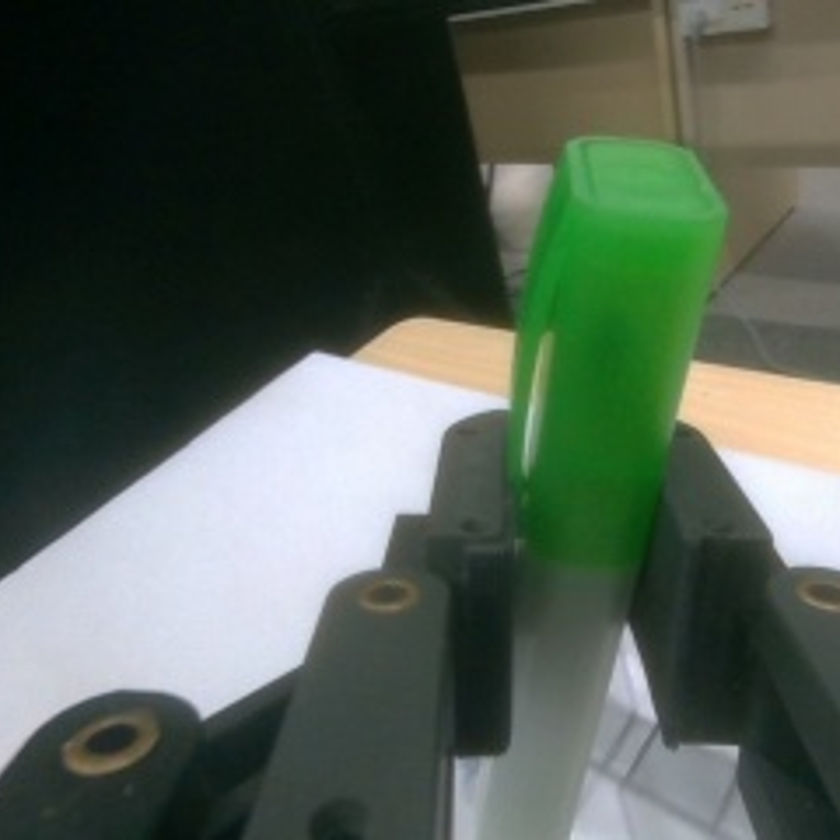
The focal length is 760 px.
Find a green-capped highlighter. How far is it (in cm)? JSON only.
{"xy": [638, 211], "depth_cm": 7.0}
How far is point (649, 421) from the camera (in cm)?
7.8
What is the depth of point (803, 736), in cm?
6.0
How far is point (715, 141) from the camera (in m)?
1.64
